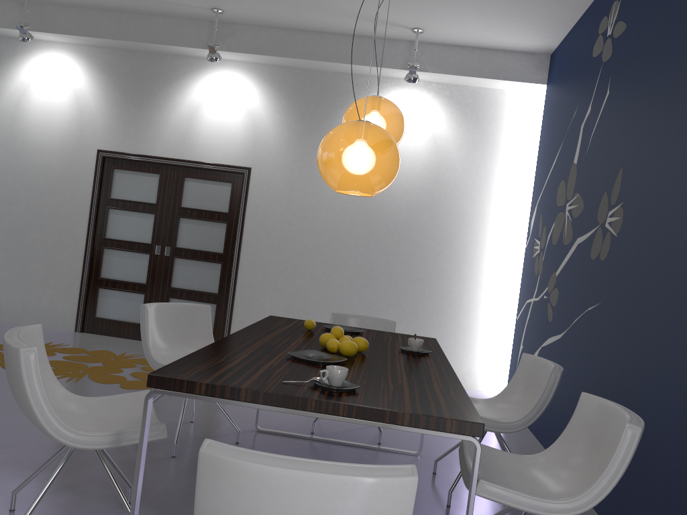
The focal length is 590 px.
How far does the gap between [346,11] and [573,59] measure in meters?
2.08

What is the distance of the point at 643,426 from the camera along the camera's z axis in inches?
83.5

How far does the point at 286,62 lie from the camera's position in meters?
6.32

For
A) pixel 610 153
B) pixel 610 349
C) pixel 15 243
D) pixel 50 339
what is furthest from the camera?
pixel 15 243

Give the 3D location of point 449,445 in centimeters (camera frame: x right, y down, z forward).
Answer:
(75, 134, 424)

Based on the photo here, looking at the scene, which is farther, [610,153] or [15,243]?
[15,243]

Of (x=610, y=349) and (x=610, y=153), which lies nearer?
(x=610, y=349)

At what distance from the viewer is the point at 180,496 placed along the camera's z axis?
2873 millimetres

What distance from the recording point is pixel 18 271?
6.72m

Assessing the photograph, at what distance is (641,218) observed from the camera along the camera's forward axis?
3.26m

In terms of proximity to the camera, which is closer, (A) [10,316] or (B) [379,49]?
(B) [379,49]

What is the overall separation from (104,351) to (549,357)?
412cm

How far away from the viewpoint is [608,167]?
12.7ft

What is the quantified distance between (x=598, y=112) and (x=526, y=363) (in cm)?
193

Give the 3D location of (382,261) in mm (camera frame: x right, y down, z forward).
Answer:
(415, 47, 6400)

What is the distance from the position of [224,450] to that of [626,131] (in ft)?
10.8

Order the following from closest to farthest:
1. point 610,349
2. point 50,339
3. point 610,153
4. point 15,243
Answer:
1. point 610,349
2. point 610,153
3. point 50,339
4. point 15,243

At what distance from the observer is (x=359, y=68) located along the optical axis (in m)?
6.21

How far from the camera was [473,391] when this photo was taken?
6.23 meters

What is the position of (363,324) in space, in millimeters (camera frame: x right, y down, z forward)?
(152, 514, 4582)

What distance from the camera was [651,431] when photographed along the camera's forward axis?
282cm

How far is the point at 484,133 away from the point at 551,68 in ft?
2.96

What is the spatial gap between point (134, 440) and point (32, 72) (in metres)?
5.91
